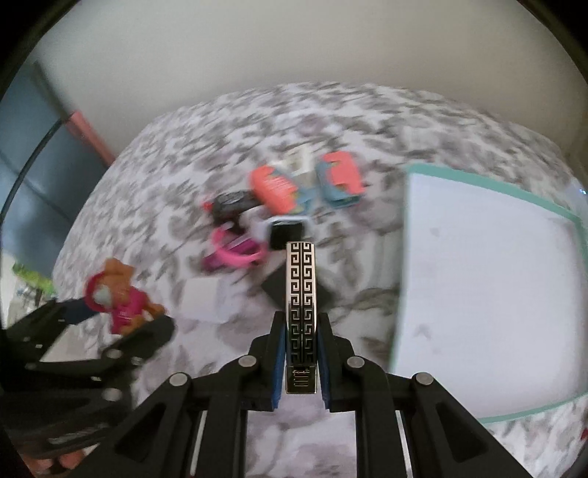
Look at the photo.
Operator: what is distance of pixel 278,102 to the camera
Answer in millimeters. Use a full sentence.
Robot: Measured from the camera, pixel 278,102 is 378 millimeters away.
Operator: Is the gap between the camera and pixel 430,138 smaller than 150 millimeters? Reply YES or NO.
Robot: NO
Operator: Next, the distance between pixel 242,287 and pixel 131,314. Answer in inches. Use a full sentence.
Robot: distance from pixel 242,287 to pixel 131,314 is roughly 4.8 inches
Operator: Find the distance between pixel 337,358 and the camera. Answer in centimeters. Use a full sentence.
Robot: Seen from the camera, pixel 337,358 lies at a depth of 8.2 centimeters.
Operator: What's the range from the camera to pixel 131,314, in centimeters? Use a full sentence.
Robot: The camera sees pixel 131,314 at a depth of 10.2 centimeters.
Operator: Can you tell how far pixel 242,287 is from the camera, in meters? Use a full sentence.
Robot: The z-distance from the camera to pixel 242,287 is 0.218 meters.
